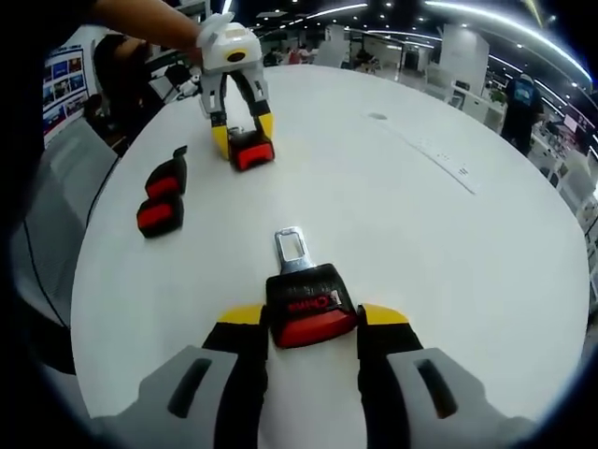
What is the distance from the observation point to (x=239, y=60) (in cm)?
18.0

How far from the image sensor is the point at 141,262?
0.465 feet

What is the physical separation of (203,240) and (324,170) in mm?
152

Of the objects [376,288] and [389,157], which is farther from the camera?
[389,157]

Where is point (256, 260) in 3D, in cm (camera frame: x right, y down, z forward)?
(-3.7, 2.9, 14.8)

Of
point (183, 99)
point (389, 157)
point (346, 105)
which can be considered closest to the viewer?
point (389, 157)

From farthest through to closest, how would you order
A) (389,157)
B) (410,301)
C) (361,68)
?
1. (361,68)
2. (389,157)
3. (410,301)

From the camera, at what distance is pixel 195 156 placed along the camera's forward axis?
26.6 cm

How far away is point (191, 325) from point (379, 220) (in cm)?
17.9

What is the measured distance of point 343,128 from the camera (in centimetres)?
31.3

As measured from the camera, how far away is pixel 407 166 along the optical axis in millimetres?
236

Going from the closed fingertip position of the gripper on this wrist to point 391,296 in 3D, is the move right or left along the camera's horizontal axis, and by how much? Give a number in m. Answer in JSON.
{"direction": "right", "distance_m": 0.058}

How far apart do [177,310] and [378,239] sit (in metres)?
0.17

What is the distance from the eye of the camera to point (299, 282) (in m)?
0.12

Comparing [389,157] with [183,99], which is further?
[183,99]

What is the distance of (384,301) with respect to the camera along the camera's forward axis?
0.12m

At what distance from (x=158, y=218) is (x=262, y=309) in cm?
14.0

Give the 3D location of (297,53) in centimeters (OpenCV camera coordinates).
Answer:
(-17.1, -423.2, 362.7)

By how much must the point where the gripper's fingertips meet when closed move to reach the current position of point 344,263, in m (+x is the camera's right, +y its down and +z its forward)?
(0.026, -0.031, 0.020)

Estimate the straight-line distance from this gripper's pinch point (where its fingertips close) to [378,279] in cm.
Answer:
5.6

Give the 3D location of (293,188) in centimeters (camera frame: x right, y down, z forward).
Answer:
(-1.1, -3.5, 20.4)

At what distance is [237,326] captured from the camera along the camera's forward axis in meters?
0.08

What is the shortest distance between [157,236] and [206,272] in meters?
0.08

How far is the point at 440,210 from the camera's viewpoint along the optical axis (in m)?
0.18

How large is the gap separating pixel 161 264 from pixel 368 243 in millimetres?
184

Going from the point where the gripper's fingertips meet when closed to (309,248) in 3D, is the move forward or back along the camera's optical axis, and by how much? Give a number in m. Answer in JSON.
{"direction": "forward", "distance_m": 0.030}

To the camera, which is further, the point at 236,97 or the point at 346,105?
the point at 236,97
